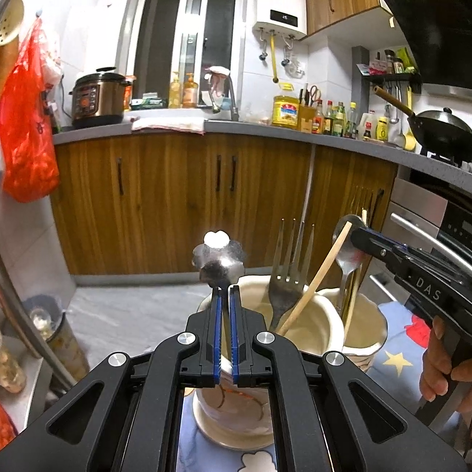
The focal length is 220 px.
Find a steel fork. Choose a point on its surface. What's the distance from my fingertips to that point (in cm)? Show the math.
Where the fingertips would meet: pixel (226, 298), depth ≈ 13.1 cm
Steel fork: pixel (285, 284), depth ≈ 13.8 cm
Ahead = object depth - fingertip depth = 13.8 - 13.1 = 0.7 cm
Right of the fingertips ≈ 3.8 cm
Down from the fingertips ≈ -0.6 cm
Total distance = sqrt(ahead^2 + right^2 + down^2) = sqrt(0.7^2 + 3.8^2 + (-0.6)^2) = 3.9 cm
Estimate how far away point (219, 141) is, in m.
0.823
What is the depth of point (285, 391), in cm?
5.3
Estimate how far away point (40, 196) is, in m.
0.546
